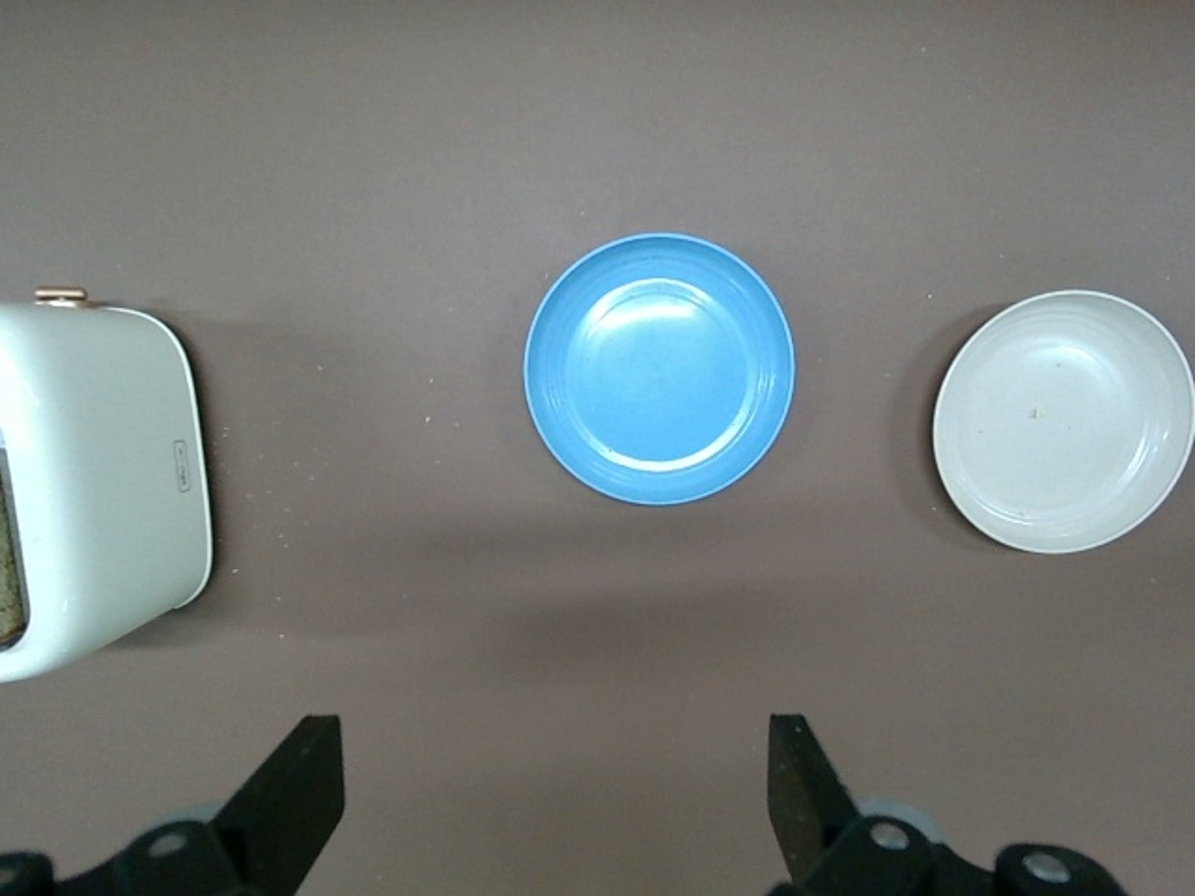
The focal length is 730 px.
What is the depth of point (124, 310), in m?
0.529
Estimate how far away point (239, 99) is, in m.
0.527
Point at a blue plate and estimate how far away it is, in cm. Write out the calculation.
Pixel: (661, 363)
Opposite edges: (525, 368), (794, 368)
Apparent size = 794 - 525 = 269 px
True size: about 19.8 cm
Depth = focal length * true size / apparent size = 730 * 19.8 / 269 = 53.7 cm
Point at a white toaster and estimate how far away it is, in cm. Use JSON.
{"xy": [105, 527], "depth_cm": 43.8}
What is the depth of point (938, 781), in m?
0.598
